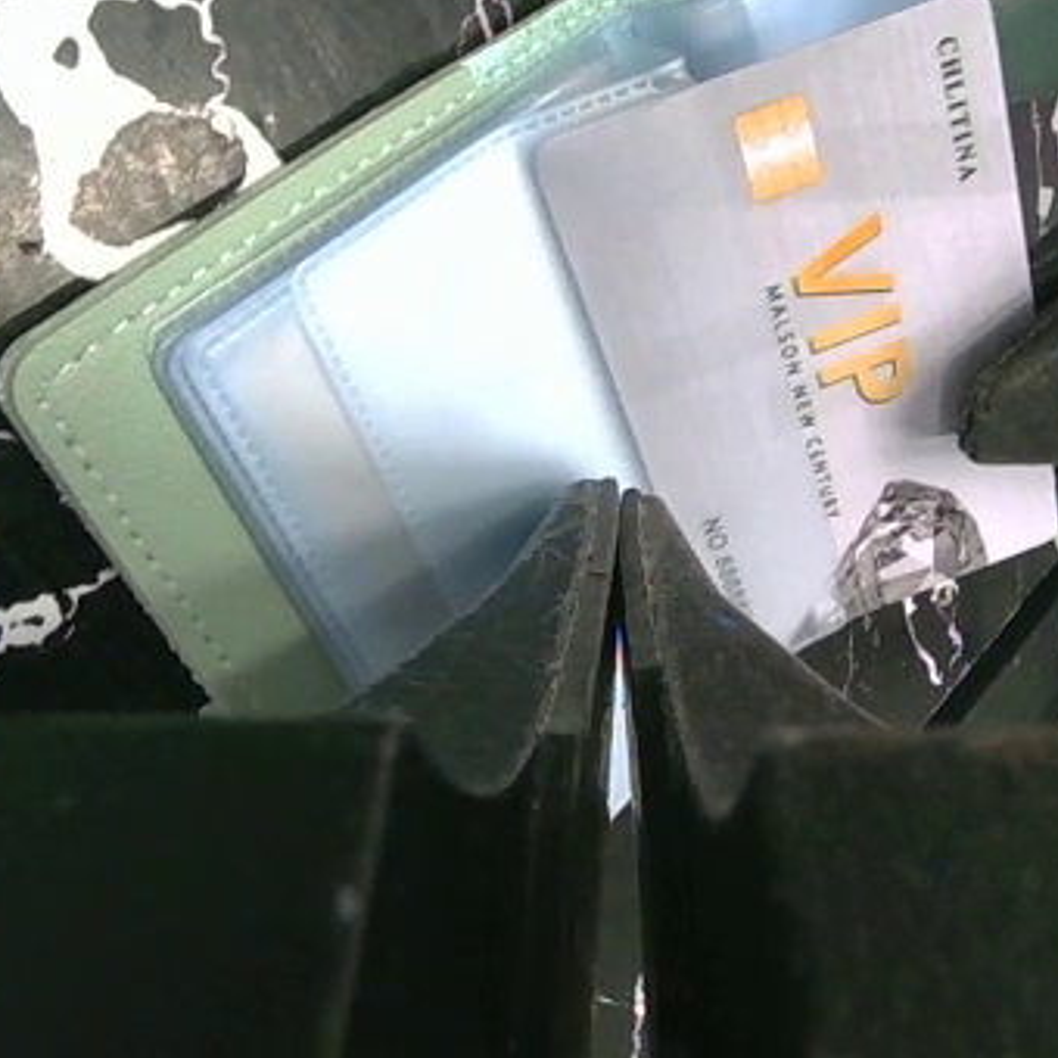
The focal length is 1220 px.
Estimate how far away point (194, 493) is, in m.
0.118
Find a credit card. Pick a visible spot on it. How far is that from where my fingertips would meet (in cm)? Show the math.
Where the fingertips would meet: at (615, 520), depth: about 14.9 cm
Credit card: at (795, 234), depth: about 14.4 cm
Forward = object depth - fingertip depth = 14.4 - 14.9 = -0.5 cm
Right of the fingertips: about 2.1 cm
Down from the fingertips: about -3.4 cm
Total distance = sqrt(forward^2 + right^2 + down^2) = sqrt((-0.5)^2 + 2.1^2 + (-3.4)^2) = 4.0 cm
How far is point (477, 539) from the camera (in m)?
0.140
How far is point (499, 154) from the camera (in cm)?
13.2
